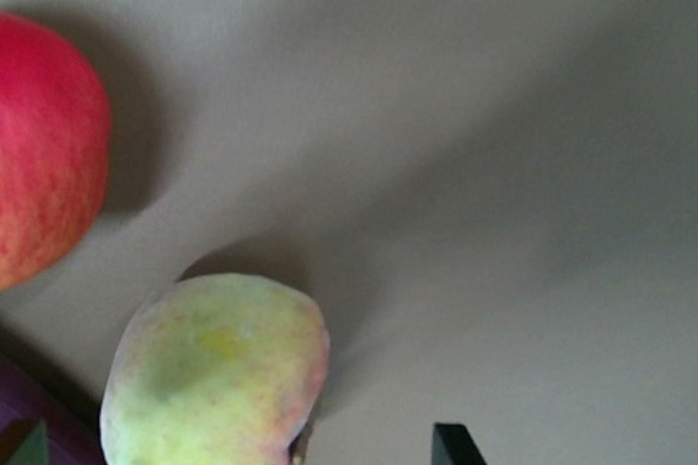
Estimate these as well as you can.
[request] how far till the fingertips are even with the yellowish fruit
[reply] That'd be 17 millimetres.
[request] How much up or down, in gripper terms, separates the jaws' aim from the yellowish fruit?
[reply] 2 millimetres up relative to the gripper axis.
